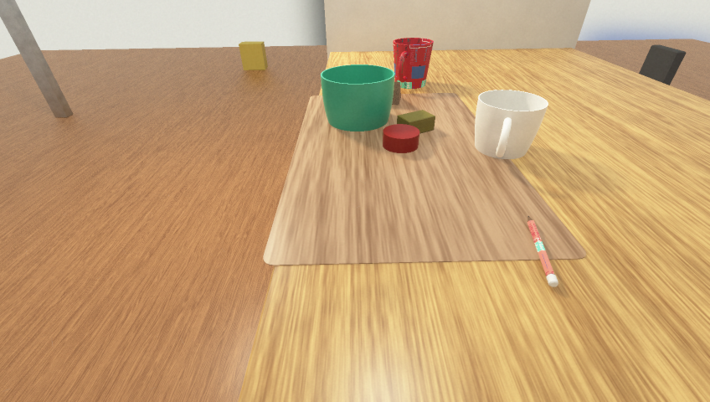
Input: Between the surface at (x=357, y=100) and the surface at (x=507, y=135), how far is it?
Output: 9.4 in.
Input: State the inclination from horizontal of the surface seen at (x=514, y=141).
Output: 82 deg.
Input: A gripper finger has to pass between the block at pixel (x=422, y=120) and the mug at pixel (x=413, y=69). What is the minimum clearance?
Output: 7.1 in.
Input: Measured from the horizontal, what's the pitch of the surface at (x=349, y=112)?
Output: 84 deg.
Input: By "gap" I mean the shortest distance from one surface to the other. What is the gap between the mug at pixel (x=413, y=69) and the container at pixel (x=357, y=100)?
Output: 4.5 in.
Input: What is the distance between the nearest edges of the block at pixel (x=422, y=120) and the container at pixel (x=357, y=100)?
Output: 0.9 in.
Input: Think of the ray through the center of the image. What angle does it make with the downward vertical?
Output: 55 deg.
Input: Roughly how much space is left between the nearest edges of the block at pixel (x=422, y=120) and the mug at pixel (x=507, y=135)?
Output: 2.8 in.
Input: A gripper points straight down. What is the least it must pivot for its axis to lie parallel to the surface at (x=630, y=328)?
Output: 90 deg.
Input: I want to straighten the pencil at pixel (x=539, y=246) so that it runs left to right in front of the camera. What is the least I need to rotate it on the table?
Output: 79 deg.
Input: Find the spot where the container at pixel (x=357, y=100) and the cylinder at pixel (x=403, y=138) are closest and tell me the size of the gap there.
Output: 1.6 in.
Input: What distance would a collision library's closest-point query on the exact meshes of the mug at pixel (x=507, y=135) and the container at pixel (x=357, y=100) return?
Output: 5.7 in.
